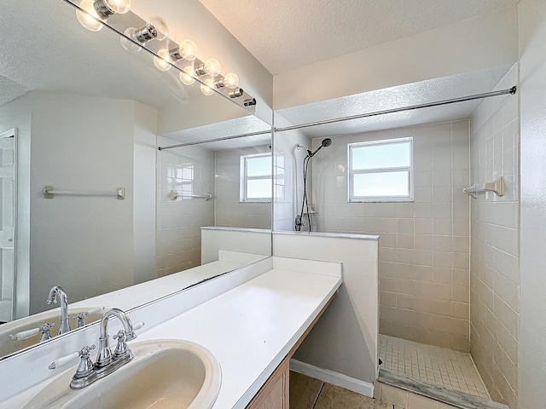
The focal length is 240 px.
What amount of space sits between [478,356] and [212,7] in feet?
10.5

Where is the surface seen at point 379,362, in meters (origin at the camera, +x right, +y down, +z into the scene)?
(0.85, 1.26, 1.89)

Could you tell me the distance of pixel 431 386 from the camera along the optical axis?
1.58m

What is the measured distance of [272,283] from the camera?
1604mm

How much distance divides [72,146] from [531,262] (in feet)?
6.91

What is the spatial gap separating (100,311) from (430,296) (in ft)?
9.01

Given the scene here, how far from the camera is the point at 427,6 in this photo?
1320mm

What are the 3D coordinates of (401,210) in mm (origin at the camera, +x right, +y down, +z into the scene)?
(1362, 59, 2520)

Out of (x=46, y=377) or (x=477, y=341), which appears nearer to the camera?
(x=46, y=377)

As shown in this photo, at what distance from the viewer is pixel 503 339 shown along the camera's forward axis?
1487 millimetres

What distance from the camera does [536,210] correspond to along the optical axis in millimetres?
1155

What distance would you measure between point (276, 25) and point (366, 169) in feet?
5.79

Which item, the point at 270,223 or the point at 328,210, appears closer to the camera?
the point at 270,223

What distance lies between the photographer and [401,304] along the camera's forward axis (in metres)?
2.52

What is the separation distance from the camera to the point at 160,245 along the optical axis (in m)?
1.21

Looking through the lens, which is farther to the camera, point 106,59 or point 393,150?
point 393,150

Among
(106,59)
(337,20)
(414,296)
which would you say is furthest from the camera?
(414,296)

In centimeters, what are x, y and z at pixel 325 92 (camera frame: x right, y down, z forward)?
(40, -86, 182)

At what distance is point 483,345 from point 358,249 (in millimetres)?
1340

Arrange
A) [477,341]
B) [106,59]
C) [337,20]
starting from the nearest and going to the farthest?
[106,59] < [337,20] < [477,341]

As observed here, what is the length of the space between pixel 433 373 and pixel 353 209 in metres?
1.59

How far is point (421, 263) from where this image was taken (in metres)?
2.44

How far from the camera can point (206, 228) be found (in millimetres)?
1509
